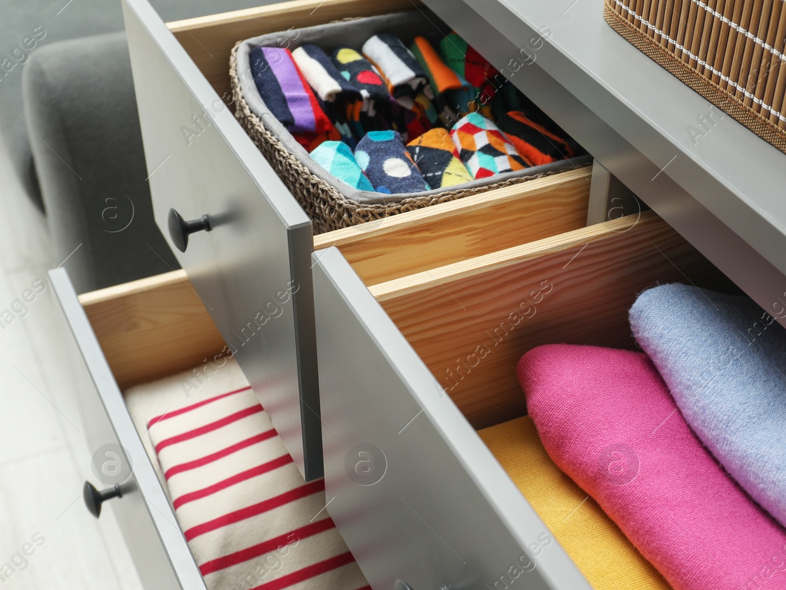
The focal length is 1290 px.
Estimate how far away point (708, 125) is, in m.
0.74
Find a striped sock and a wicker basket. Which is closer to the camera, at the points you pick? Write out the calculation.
Striped sock: pixel (289, 94), depth ≈ 101.0 cm
Wicker basket: pixel (305, 169), depth ≈ 89.6 cm
Depths: 89.6 < 101.0
Closer: wicker basket
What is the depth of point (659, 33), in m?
0.79
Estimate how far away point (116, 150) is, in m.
1.26
